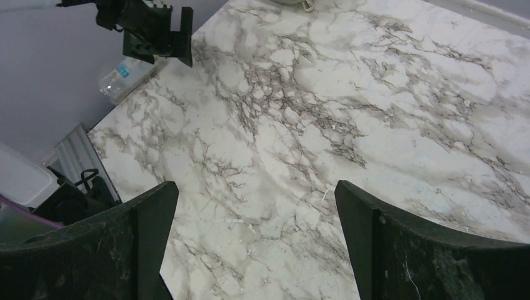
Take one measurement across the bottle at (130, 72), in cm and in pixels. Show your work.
Real size ≈ 6.9 cm
Endpoints: (121, 62), (140, 83)
Apparent size = sqrt((140 - 121)^2 + (83 - 62)^2) = 28 px
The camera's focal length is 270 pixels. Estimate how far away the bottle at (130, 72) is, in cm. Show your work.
Depth = focal length * real size / apparent size = 270 * 6.9 / 28 = 66.5 cm
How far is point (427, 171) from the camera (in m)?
0.398
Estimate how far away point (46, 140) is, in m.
0.676
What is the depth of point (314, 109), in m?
0.499
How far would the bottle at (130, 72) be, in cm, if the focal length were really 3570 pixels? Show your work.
Depth = focal length * real size / apparent size = 3570 * 6.9 / 28 = 879.8 cm
